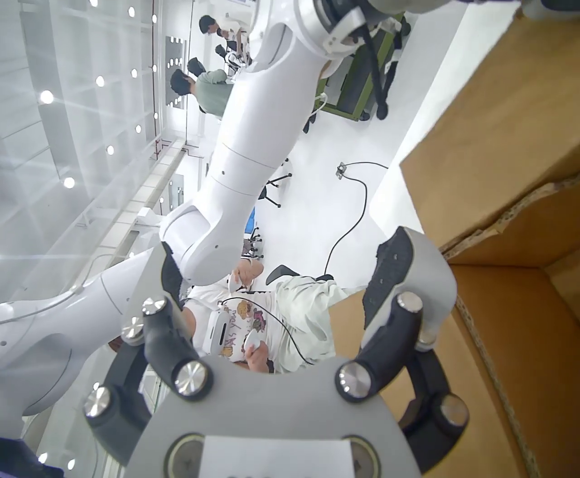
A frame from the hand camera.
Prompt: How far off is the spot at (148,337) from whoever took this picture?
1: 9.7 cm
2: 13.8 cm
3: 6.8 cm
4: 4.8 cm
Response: 3

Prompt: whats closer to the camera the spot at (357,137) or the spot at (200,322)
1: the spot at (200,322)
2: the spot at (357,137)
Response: 1

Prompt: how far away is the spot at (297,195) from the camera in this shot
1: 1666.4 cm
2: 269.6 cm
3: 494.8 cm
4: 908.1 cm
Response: 2

